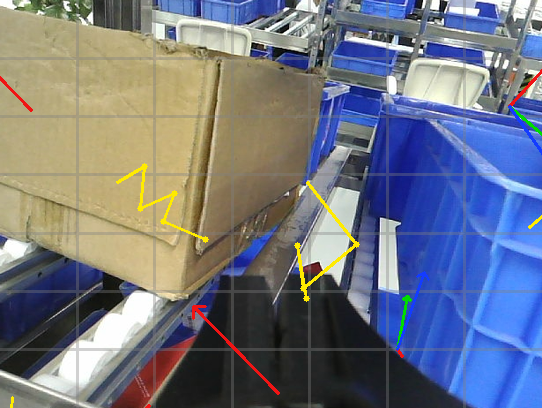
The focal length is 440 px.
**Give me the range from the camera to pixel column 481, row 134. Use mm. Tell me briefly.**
About 578 millimetres.

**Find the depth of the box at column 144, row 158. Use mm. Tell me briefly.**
330 millimetres, roughly.

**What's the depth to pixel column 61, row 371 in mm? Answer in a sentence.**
I'd estimate 291 millimetres.

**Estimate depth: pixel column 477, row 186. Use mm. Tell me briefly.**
253 millimetres from the camera.

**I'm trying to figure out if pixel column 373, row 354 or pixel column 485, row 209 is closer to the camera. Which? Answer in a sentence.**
Pixel column 373, row 354 is closest.

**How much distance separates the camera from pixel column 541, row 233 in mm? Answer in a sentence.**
The depth is 214 millimetres.

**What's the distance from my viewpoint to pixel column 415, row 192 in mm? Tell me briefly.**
About 557 millimetres.

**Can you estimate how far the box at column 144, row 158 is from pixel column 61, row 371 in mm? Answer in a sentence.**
It comes to 154 millimetres.

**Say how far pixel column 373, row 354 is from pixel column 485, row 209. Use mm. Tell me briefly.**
Just about 193 millimetres.

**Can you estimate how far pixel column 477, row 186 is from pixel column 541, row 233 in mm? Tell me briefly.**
Straight line: 48 millimetres.

